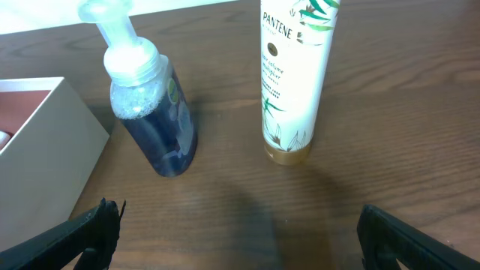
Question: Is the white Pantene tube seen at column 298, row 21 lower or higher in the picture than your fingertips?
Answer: higher

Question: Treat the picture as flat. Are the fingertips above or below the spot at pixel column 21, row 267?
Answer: above

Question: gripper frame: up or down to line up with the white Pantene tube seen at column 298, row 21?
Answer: up

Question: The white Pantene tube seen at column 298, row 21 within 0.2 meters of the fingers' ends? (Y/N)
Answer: Y

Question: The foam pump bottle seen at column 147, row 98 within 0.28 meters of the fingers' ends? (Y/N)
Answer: Y

